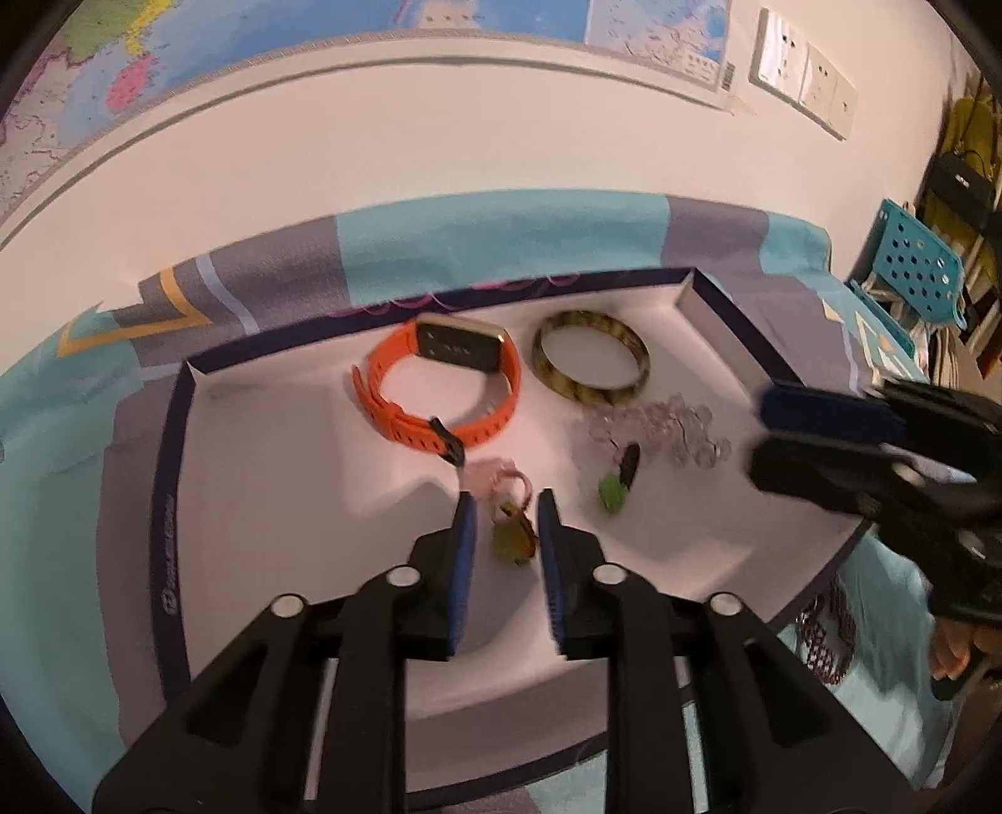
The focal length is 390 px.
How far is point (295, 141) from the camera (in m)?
0.16
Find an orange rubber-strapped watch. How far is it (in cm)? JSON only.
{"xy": [468, 343], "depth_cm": 17.1}
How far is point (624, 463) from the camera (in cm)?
14.8
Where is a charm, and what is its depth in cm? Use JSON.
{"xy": [513, 541], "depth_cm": 12.9}
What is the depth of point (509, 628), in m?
0.12
